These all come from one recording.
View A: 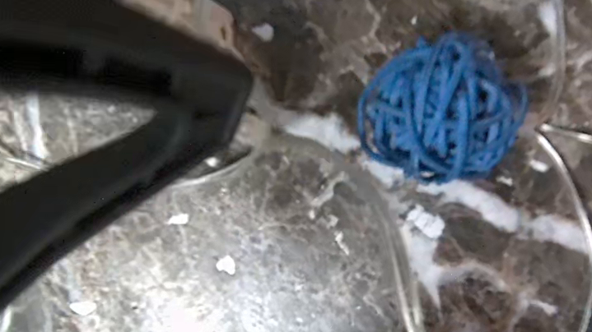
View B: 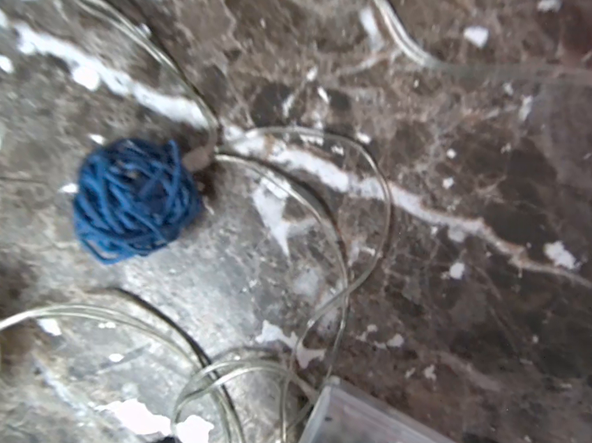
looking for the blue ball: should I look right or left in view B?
left
